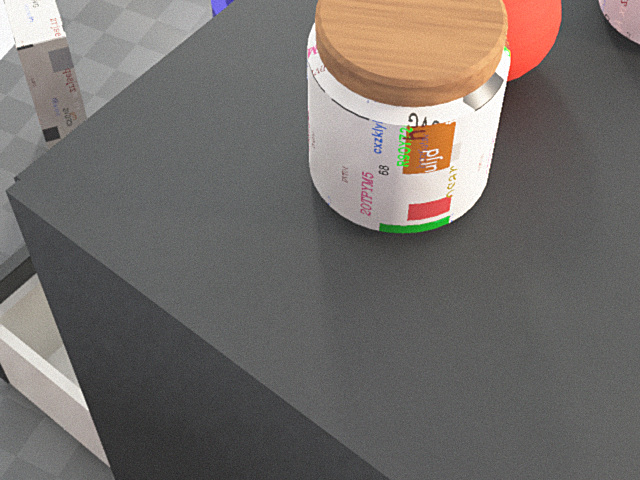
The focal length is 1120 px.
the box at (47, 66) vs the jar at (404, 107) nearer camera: the jar
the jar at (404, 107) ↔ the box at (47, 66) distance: 20 inches
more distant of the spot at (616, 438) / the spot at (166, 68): the spot at (166, 68)
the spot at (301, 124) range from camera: 21 inches
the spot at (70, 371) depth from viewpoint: 35 inches
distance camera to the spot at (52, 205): 20 inches
